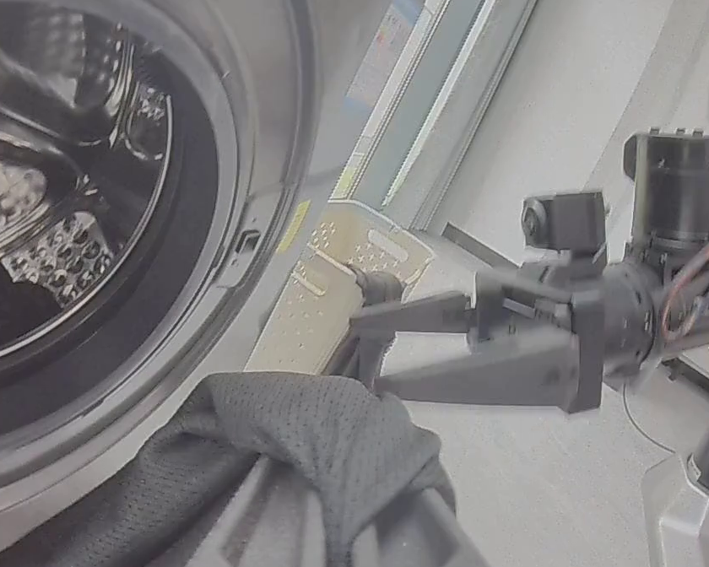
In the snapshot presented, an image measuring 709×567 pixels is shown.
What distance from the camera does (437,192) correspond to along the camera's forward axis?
227.5 centimetres

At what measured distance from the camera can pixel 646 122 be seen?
191.2cm

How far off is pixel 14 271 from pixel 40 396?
182mm

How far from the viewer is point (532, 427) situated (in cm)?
123.6

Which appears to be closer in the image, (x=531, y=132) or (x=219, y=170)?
(x=219, y=170)

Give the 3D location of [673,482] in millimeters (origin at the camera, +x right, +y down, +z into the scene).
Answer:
(324, 220, 394)

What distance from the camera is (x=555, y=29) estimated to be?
6.254ft

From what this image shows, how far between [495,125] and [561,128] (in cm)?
35.0

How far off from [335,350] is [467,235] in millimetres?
1801

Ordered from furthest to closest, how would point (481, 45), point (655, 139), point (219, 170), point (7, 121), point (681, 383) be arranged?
point (681, 383), point (481, 45), point (7, 121), point (219, 170), point (655, 139)

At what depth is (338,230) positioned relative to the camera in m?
1.079

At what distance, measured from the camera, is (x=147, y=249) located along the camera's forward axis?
0.350 meters

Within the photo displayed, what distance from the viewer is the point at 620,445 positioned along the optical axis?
1.335m

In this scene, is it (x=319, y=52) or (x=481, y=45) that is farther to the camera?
(x=481, y=45)

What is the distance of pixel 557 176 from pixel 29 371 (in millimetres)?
2331

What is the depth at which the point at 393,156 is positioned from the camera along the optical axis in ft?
6.706

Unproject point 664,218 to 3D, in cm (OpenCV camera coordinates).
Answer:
(16.0, -2.6, 20.0)

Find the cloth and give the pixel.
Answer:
(310, 440)
